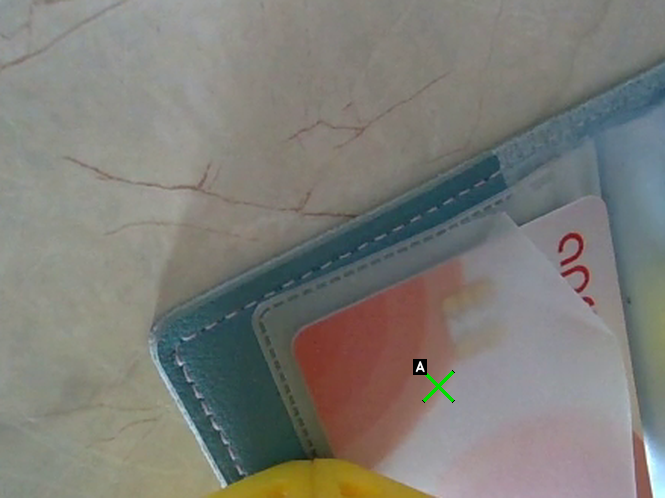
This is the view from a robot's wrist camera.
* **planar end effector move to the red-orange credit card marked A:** 19mm right, 16mm up
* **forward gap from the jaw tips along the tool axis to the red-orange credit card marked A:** 6mm
